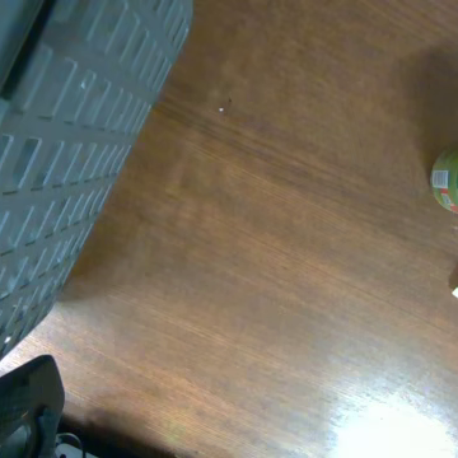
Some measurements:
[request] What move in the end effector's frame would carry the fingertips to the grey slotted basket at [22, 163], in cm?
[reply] Left by 10.5 cm, up by 2.1 cm, forward by 9.9 cm
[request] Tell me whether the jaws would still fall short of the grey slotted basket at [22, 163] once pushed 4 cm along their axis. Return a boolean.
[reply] True
